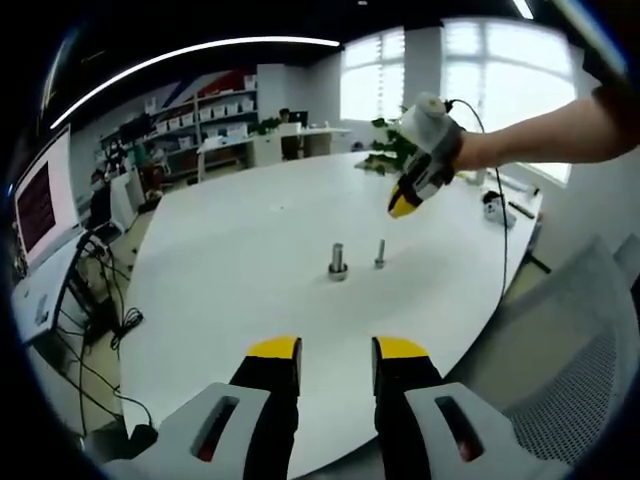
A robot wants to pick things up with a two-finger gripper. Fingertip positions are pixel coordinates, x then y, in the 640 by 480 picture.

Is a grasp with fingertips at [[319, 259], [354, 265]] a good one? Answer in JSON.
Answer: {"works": true}

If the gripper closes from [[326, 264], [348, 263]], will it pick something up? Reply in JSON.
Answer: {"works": true}

